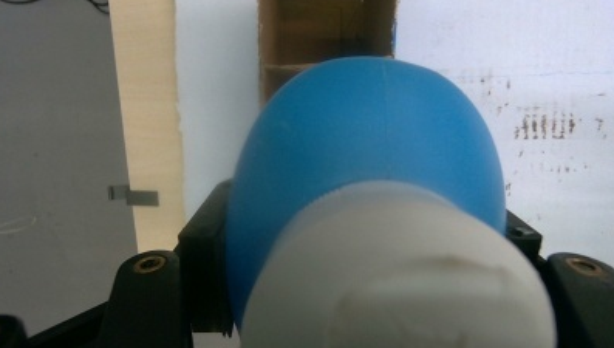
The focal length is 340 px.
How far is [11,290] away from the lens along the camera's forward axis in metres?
1.21

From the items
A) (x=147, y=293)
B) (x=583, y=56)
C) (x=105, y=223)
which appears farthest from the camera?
(x=105, y=223)

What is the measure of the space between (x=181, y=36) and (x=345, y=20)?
200 millimetres

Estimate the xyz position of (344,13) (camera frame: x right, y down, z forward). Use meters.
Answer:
(0.043, -0.187, 0.390)

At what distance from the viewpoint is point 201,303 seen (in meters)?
0.09

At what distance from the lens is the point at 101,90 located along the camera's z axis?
1067mm

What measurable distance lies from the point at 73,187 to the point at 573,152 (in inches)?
52.65

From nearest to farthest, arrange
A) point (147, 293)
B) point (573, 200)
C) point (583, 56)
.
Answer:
point (147, 293), point (583, 56), point (573, 200)

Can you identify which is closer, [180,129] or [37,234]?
[180,129]

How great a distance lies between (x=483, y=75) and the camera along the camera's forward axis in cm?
39.9

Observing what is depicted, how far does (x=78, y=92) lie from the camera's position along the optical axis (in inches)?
42.29

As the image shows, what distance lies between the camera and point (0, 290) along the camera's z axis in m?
1.22

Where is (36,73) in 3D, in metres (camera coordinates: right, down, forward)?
(-0.865, -0.321, 1.072)

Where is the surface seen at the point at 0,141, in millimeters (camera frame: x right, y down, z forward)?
(-1022, -108, 1121)

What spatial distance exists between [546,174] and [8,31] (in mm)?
1457

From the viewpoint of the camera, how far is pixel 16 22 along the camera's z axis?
104.5 cm

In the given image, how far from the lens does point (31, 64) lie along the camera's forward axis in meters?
1.07

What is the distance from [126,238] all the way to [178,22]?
0.97 meters

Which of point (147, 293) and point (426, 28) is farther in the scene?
point (426, 28)

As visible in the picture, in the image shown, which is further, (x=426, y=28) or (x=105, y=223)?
(x=105, y=223)

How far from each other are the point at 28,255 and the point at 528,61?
60.67 inches

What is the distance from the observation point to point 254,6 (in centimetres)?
40.0

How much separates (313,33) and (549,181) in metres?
0.35
